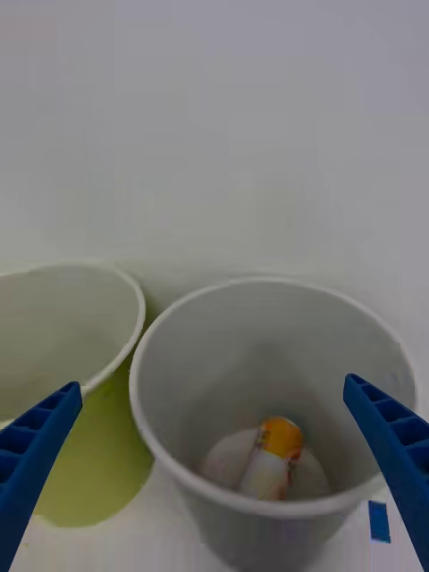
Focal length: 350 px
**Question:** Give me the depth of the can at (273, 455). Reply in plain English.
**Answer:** Somewhere near 0.389 m.

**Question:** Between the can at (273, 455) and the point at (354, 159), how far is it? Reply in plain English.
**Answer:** Just about 0.313 m.

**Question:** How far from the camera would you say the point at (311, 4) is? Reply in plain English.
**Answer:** About 0.248 m.

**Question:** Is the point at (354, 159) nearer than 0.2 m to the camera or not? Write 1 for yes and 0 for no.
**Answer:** 0

